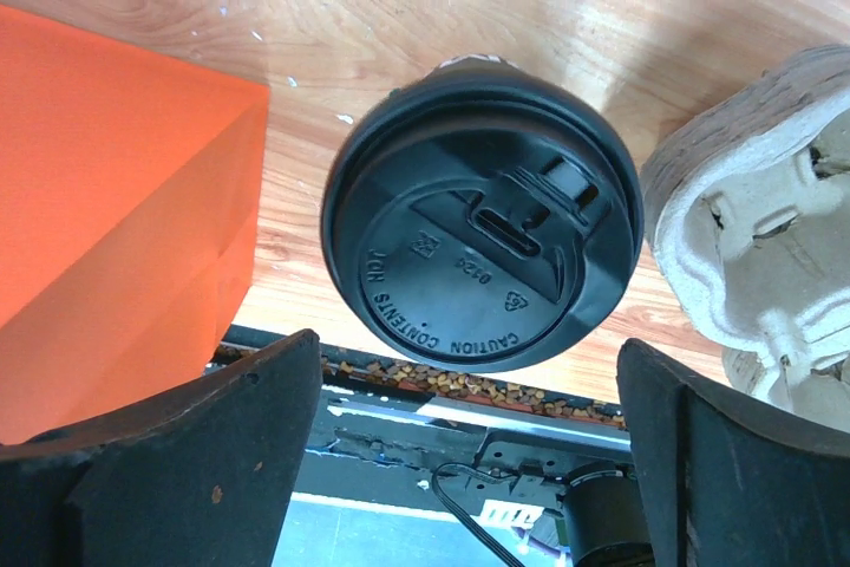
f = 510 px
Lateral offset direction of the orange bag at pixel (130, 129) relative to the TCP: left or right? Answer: I'd say left.
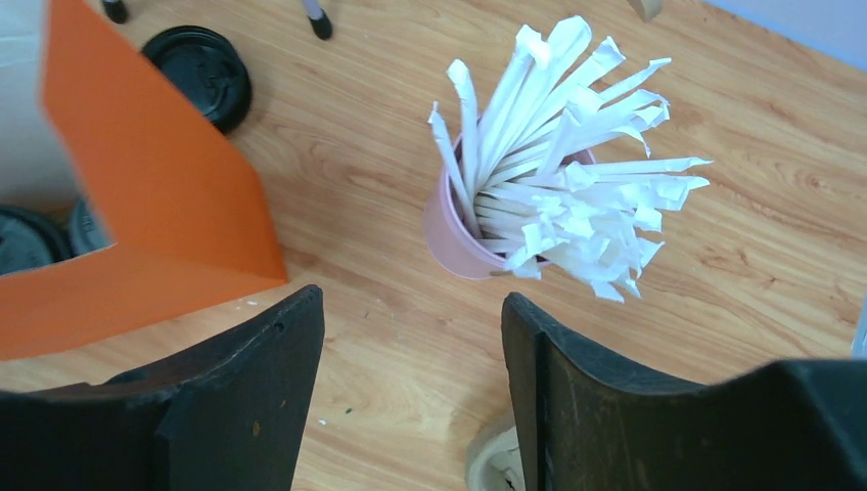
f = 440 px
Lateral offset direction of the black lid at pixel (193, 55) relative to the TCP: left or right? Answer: I'd say left.
